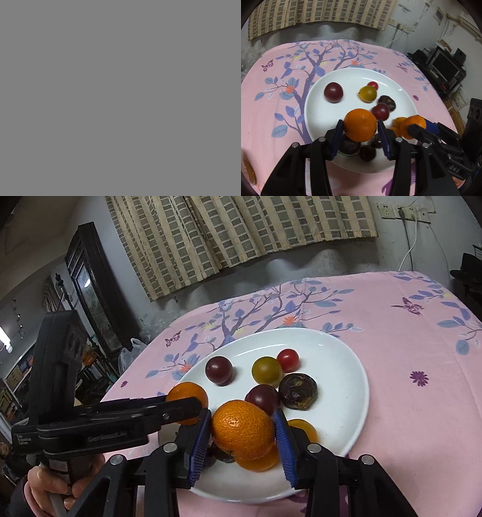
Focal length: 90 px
Prompt: Find the depth of the dark red plum at (333, 92). (in centimeters) Answer in JSON.
Response: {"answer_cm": 17.7}

Prompt: Not the pixel distance, the real one: how far is the dark red plum at (333, 92) from the white plate at (346, 75) (centimeters)? Answer in JSON.
Response: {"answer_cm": 8.4}

Prompt: Hey, which is nearer the camera, the white plate at (346, 75) or the orange at (360, 125)? Answer in JSON.
Response: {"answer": "orange"}

Prompt: So how far is the spot at pixel (434, 118) from the orange at (360, 125) (centimeters)? Answer in JSON.
Response: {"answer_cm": 31.0}

Prompt: Estimate depth: the yellow-green fruit at (368, 93). (in centimeters) Answer in JSON.
Response: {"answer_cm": 19.8}

Prompt: Would the spot at pixel (343, 23) be farther from the viewpoint than the spot at pixel (434, 118)? Answer in JSON.
Response: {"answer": true}

Prompt: How far away from the viewer does the spot at pixel (323, 53) sit (centimeters)? Answer in JSON.
Response: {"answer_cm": 30.6}

